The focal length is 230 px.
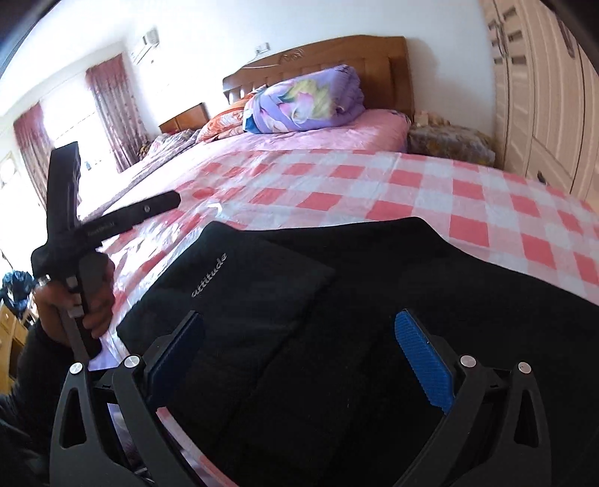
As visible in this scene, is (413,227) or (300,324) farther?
(413,227)

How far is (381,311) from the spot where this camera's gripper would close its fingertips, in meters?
0.08

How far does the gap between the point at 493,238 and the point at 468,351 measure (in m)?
0.17

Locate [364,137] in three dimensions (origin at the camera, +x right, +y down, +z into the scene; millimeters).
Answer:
(275, -482, 894)

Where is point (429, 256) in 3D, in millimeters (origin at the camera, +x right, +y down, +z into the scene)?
(126, 8, 201)

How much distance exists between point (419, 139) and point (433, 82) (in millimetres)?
524

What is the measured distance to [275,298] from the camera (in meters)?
0.22

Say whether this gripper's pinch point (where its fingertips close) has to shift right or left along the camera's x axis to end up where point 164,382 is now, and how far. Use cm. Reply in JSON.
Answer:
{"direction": "left", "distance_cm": 5.2}

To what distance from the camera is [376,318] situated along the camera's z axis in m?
0.18

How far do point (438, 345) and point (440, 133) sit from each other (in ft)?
4.84

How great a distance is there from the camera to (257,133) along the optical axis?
1326 millimetres

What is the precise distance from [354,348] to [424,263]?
0.346ft

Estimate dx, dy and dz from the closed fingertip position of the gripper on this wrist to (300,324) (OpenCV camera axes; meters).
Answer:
(-0.002, 0.029, 0.063)

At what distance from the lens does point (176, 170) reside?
1214mm

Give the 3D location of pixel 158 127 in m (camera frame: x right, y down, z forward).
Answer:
(-2.437, -2.067, 2.999)

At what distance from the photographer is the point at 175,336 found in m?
0.08

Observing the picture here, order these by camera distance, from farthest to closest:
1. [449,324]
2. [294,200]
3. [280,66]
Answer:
[280,66]
[294,200]
[449,324]

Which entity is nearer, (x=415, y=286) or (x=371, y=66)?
(x=415, y=286)

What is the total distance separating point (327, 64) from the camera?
4.149ft

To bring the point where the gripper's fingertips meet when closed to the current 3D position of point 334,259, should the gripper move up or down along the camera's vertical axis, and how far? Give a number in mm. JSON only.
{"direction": "up", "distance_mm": 26}

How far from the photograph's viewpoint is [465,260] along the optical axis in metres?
0.18

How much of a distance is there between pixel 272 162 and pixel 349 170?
227 mm

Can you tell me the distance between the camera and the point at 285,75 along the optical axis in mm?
1478

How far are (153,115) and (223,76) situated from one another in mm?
2012

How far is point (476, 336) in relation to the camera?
0.14 m

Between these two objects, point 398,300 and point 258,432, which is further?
point 398,300

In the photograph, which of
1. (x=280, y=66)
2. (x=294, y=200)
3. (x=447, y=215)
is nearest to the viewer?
(x=447, y=215)
